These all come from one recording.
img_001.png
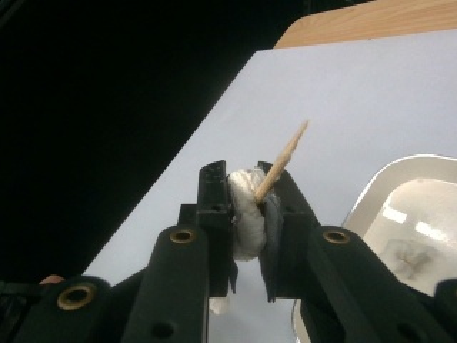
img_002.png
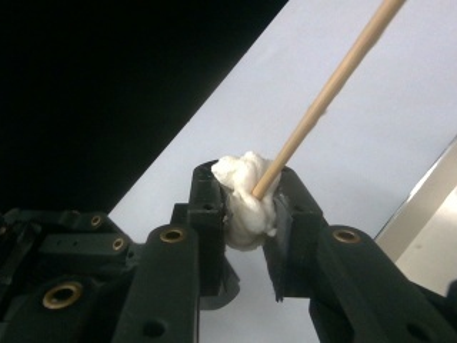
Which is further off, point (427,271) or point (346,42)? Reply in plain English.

Between point (427,271) and point (346,42), the more distant from the lens is point (346,42).

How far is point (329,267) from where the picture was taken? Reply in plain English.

Point (329,267) lies at roughly 6.5 cm from the camera.

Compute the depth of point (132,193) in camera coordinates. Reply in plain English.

From the viewpoint of this photo, point (132,193) is 42.1 cm away.

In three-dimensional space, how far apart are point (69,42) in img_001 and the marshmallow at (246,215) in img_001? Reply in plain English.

Taking depth into account, point (69,42) in img_001 and the marshmallow at (246,215) in img_001 are 89.0 cm apart.

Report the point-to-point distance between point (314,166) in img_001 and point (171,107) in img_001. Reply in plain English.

The Euclidean distance from point (314,166) in img_001 to point (171,107) in img_001 measures 73.1 cm.

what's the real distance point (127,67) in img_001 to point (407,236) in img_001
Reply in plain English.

The vector from point (127,67) in img_001 to point (407,236) in img_001 has a length of 84.3 cm.

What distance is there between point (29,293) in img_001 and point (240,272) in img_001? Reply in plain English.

The real-world distance between point (29,293) in img_001 and point (240,272) in img_001 is approximately 16.4 cm.

